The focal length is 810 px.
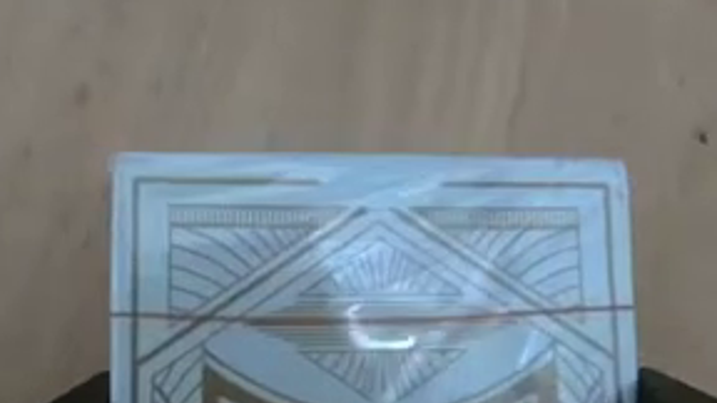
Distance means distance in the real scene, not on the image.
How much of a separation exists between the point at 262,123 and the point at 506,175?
0.03m

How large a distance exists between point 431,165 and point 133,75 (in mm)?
42

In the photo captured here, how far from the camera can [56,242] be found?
103 mm

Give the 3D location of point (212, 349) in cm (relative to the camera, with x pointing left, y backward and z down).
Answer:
(1.7, -9.2, 1.7)

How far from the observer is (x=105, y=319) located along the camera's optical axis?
0.339 feet

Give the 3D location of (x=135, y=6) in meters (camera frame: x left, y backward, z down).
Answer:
(0.031, -0.111, -0.027)

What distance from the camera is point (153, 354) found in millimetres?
90

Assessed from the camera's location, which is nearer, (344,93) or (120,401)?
(120,401)

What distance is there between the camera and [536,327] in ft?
0.33

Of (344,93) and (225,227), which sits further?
(344,93)

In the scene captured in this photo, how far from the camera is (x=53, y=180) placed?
10.5 centimetres

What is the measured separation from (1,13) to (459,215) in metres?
0.07

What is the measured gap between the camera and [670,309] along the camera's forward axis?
12.3 centimetres

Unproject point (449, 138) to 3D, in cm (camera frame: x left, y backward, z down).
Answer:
(-1.3, -11.9, -0.9)

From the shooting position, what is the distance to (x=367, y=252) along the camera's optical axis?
3.84 inches

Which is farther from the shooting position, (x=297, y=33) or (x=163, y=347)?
(x=297, y=33)

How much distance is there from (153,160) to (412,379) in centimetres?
4.0

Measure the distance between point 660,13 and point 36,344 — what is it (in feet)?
0.34

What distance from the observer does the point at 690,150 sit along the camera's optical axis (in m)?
0.13

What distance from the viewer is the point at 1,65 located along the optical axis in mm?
105
